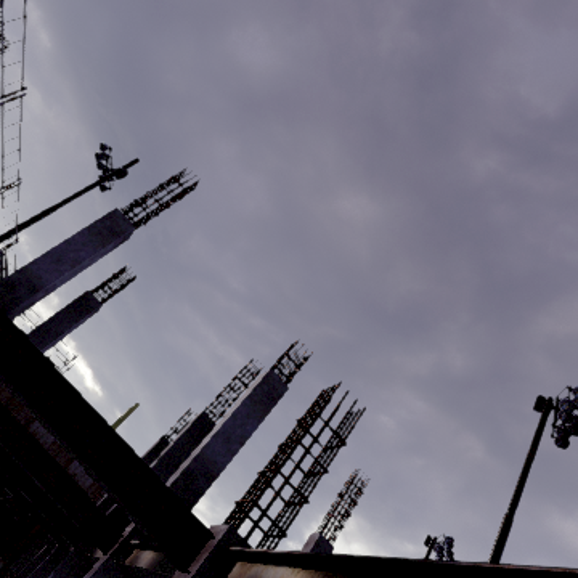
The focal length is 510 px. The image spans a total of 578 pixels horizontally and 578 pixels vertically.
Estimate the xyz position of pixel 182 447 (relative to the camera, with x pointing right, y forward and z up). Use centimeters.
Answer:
(-301, 1524, -436)

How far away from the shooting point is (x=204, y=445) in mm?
10516

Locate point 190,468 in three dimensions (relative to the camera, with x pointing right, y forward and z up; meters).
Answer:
(-1.86, 10.26, -3.32)

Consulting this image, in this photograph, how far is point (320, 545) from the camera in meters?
16.0

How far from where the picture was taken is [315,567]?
394 centimetres

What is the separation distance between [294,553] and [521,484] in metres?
18.2

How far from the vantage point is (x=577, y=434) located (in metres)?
22.1

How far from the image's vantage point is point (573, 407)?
2026cm

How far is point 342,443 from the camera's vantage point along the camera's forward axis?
6.26 m

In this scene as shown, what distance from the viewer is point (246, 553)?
491cm

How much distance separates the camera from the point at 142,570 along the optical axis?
7.39m

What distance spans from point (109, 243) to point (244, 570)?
792 cm

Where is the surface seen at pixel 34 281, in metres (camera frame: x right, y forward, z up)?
(-4.98, 10.19, 0.21)

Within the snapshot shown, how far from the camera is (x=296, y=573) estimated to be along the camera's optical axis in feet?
13.6
